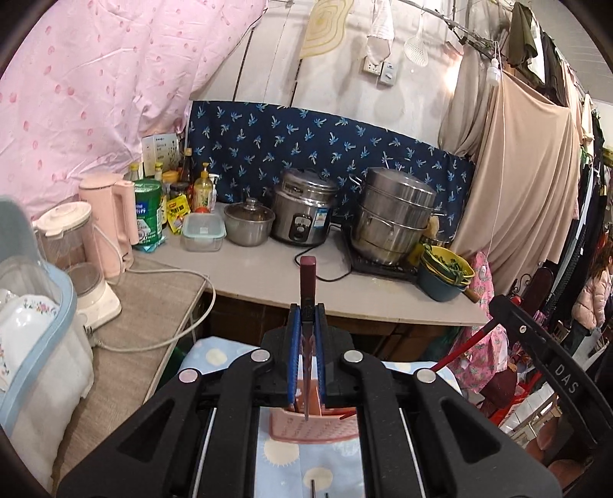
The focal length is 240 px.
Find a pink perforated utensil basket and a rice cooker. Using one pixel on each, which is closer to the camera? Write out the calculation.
Pink perforated utensil basket: at (313, 427), depth ≈ 27.8 cm
Rice cooker: at (304, 208), depth ≈ 81.7 cm
Compare the depths: 27.8 < 81.7
Closer to the camera: pink perforated utensil basket
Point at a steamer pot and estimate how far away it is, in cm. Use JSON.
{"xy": [394, 217], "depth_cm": 74.3}
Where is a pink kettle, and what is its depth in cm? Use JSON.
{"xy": [111, 218], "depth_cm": 40.5}
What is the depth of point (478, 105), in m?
0.802
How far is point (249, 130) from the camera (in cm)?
94.1
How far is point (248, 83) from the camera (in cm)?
91.5
